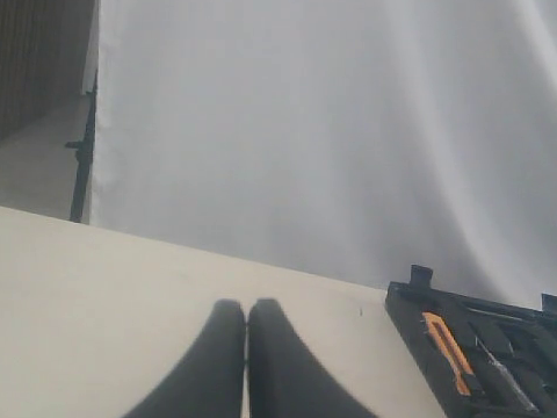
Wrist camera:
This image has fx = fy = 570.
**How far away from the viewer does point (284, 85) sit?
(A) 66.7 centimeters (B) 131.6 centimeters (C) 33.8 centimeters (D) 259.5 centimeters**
(A) 66.7 centimeters

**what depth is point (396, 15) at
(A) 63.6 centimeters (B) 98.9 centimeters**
(A) 63.6 centimeters

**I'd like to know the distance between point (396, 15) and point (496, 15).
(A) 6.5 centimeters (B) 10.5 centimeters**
(B) 10.5 centimeters

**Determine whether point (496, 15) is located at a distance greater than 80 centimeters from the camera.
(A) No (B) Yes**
(A) No

